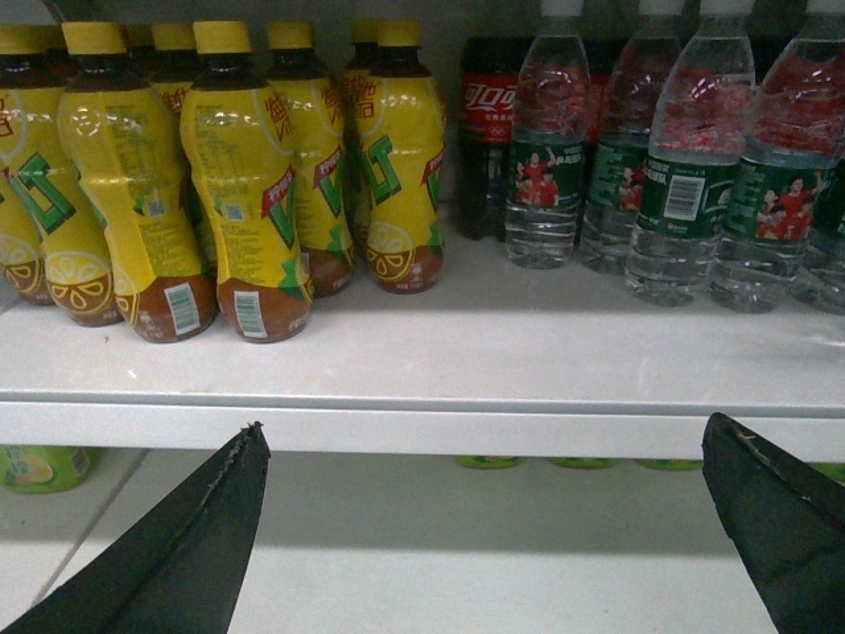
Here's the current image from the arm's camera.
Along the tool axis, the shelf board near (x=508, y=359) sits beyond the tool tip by 0.236 m.
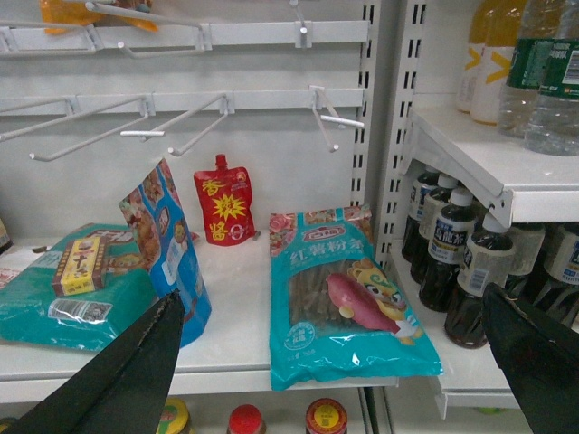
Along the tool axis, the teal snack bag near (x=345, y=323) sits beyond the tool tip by 0.261 m.
